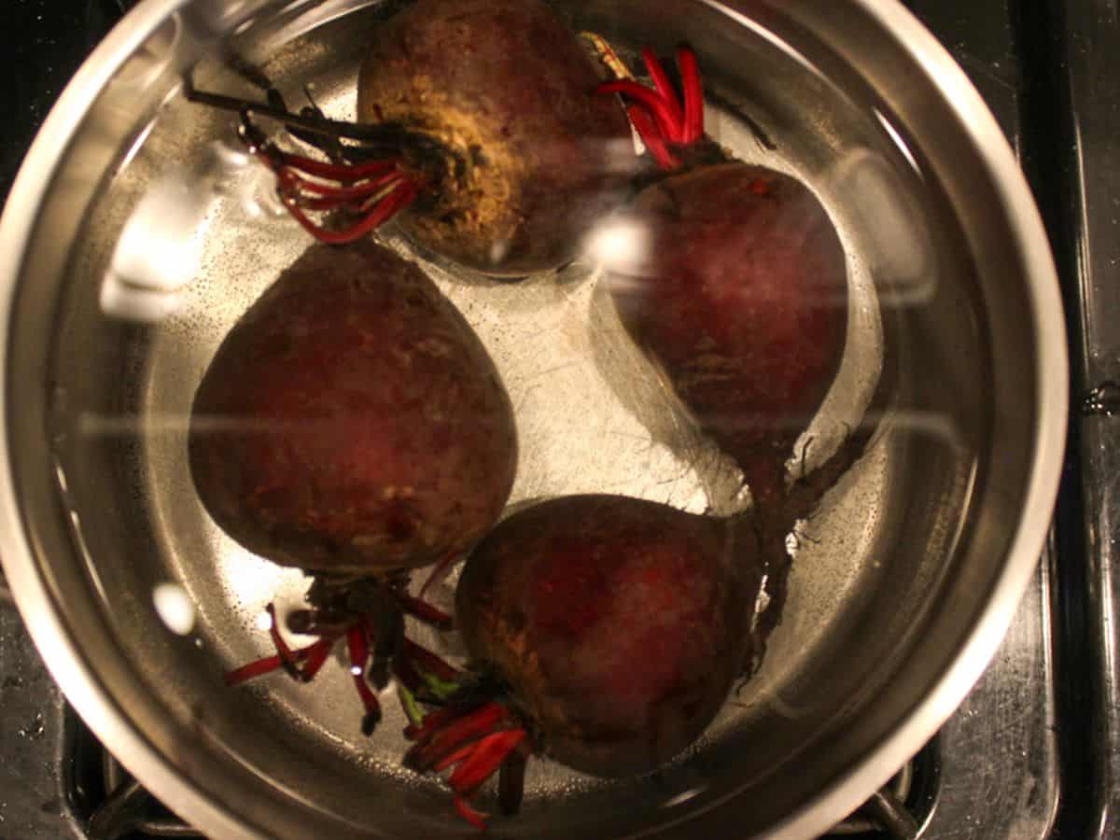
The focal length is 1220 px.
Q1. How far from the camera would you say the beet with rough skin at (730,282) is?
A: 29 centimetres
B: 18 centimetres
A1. A

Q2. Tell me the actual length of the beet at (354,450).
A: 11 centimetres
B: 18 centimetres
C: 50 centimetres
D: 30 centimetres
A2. A

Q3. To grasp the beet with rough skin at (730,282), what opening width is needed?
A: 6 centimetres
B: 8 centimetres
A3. A

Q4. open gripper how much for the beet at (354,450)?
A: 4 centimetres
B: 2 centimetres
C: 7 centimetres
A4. C

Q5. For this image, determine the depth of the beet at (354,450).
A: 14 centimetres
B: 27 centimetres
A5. B

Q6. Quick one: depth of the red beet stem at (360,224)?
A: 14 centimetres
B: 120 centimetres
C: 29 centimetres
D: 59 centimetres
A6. C

